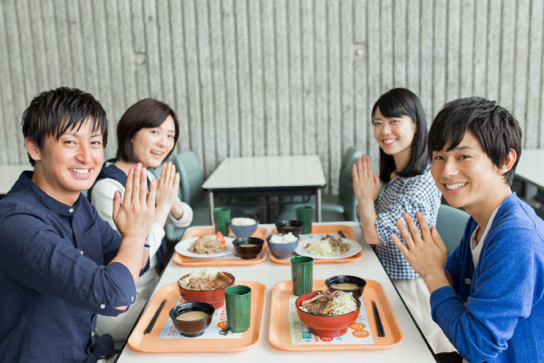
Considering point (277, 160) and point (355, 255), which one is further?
point (277, 160)

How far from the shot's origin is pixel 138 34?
14.6 feet

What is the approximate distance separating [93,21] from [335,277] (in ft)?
13.0

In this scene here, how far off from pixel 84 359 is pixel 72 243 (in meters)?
0.35

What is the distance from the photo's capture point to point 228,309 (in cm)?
127

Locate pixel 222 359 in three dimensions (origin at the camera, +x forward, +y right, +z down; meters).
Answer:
(1.17, -0.12, 0.45)

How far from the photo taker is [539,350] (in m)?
1.17

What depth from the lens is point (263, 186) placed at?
10.7 ft

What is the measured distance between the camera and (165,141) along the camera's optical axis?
229 cm

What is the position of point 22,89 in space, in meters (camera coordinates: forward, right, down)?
(4.59, -2.47, -0.91)

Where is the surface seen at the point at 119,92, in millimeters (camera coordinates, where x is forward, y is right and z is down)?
(4547, -1495, -874)

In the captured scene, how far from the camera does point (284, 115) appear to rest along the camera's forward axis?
4.57 meters

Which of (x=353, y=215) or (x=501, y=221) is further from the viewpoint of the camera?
(x=353, y=215)

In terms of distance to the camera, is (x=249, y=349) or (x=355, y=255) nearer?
(x=249, y=349)

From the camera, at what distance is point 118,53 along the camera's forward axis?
14.7ft

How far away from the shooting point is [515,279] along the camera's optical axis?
1114 millimetres

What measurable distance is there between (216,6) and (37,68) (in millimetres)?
1856

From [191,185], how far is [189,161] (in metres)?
0.26

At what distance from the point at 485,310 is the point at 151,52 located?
13.3 ft

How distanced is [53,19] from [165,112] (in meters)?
2.95

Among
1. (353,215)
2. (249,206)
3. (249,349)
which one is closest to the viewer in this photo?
(249,349)

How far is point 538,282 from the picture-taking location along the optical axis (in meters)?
1.15

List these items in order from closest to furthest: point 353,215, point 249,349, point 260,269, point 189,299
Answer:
point 249,349, point 189,299, point 260,269, point 353,215
